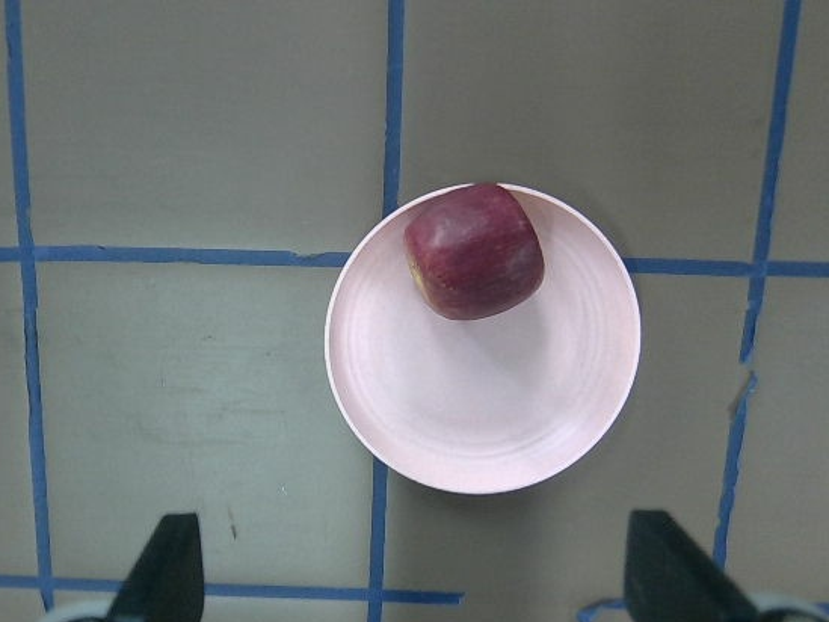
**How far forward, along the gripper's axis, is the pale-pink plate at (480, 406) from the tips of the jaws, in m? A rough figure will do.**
0.31 meters forward.

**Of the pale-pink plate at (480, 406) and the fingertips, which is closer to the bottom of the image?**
The fingertips are nearer the bottom of the image than the pale-pink plate at (480, 406).

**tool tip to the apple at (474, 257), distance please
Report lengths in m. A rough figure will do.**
The gap is 0.25 meters.

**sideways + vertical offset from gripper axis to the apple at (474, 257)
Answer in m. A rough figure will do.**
Move the gripper 0.04 meters right and 0.05 meters up.

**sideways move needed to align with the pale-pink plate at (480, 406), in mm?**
Close to 62 millimeters right.

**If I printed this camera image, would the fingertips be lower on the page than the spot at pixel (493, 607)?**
No.

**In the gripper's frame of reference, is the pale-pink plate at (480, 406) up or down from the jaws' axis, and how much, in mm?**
Move the gripper 57 millimeters down.

